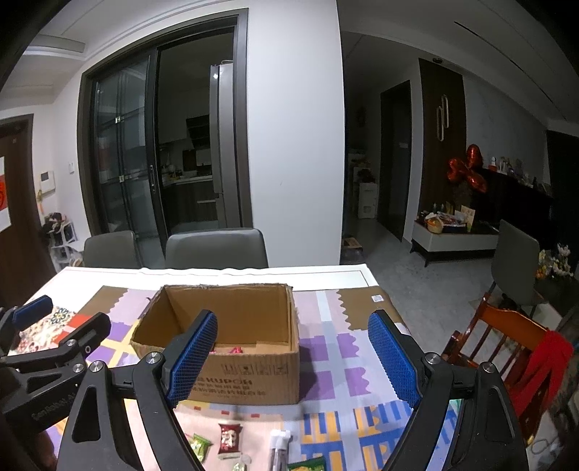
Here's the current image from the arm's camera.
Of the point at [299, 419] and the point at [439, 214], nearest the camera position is the point at [299, 419].
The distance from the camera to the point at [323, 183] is 4.5ft.
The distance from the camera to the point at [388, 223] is 10.3ft.
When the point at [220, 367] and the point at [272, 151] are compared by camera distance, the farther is the point at [272, 151].
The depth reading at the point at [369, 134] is 10.9ft.
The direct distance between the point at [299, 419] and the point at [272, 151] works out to 4.3ft.
